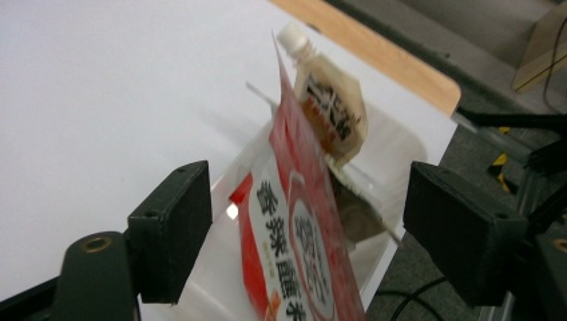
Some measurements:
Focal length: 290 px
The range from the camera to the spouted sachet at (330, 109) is 9 inches.
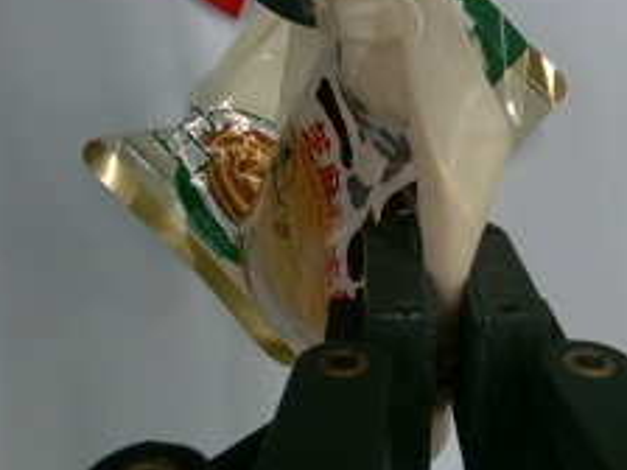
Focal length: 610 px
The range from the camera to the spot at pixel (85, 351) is 10 inches.
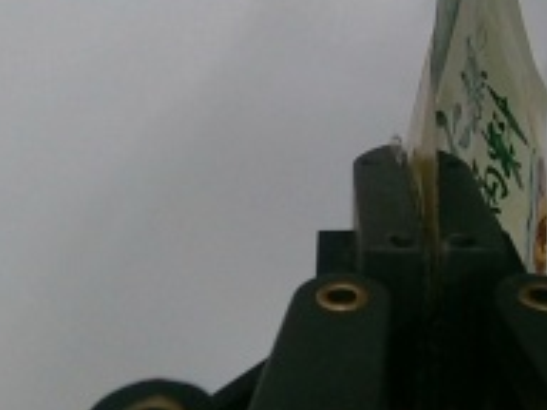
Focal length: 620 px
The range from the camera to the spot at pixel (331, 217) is 10 inches.
